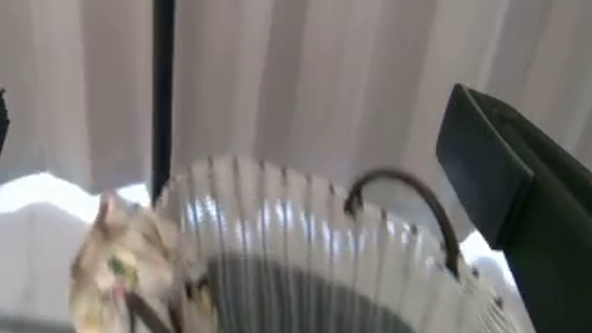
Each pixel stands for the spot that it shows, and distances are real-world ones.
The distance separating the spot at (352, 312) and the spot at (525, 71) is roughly 27.8 in.
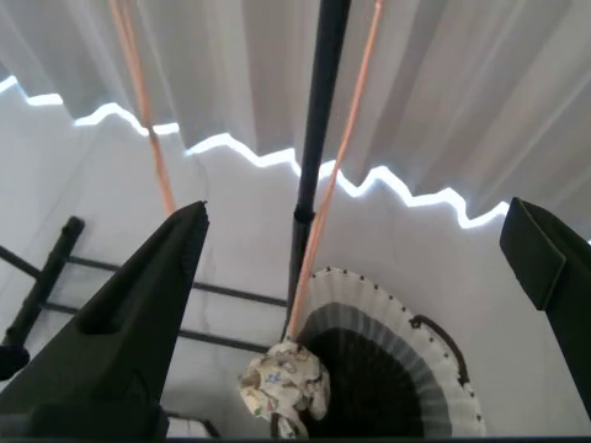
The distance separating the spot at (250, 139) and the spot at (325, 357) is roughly 28.8 in.
